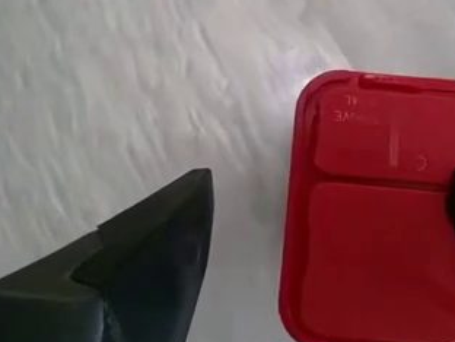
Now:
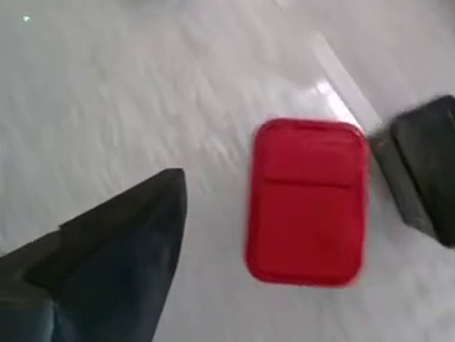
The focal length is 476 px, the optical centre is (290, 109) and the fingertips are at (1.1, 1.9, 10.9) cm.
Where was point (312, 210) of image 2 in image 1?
[393, 231]
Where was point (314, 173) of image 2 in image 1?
[395, 165]
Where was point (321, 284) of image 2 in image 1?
out of view
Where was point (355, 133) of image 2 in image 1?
out of view
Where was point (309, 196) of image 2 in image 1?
[387, 206]
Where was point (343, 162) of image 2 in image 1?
[449, 147]
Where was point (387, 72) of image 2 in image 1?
[452, 35]
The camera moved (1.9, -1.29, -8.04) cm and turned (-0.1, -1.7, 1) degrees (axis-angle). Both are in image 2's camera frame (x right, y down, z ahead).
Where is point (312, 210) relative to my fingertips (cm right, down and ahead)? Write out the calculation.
Match in image 1: (393, 231)
Lens distortion: small
With the camera's turn undone = (393, 231) rotated by (0.1, 1.7, -1) degrees = (410, 229)
Parallax in x = 410 − 312 = 98 px
Pixels from centre = 410 − 290 = 120 px
Depth = (focal length × move right − pixels from centre × move ahead) / parallax = (476 × 1.9 − 120 × (-8.04)) / 98 = (904.4 − (-964.8)) / 98 = 1869.2 / 98 = 19.1 cm
Right of the camera = (x − centre x) × depth / focal length = (312 − 290) × 19.1 / 476 = 0.9 cm
Down from the camera = (y − centre y) × depth / focal length = (210 − 109) × 19.1 / 476 = 4.1 cm
From the fingertips = (right, down, depth) − fingertips = (0.9, 4.1, 19.1) − (1.1, 1.9, 10.9) = (-0.2, 2.2, 8.2) cm
Between the fingers? no
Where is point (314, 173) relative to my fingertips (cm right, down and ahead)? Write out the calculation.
Match in image 1: (395, 165)
Lens distortion: small
With the camera's turn undone = (395, 165) rotated by (0.1, 1.7, -1) degrees = (411, 163)
Parallax in x = 411 − 314 = 97 px
Pixels from centre = 411 − 290 = 121 px
Depth = (focal length × move right − pixels from centre × move ahead) / parallax = (476 × 1.9 − 121 × (-8.04)) / 97 = (904.4 − (-972.84)) / 97 = 1877.24 / 97 = 19.4 cm
Right of the camera = (x − centre x) × depth / focal length = (314 − 290) × 19.4 / 476 = 1.0 cm
Down from the camera = (y − centre y) × depth / focal length = (173 − 109) × 19.4 / 476 = 2.6 cm
From the fingertips = (right, down, depth) − fingertips = (1.0, 2.6, 19.4) − (1.1, 1.9, 10.9) = (-0.1, 0.7, 8.5) cm
Between the fingers? no
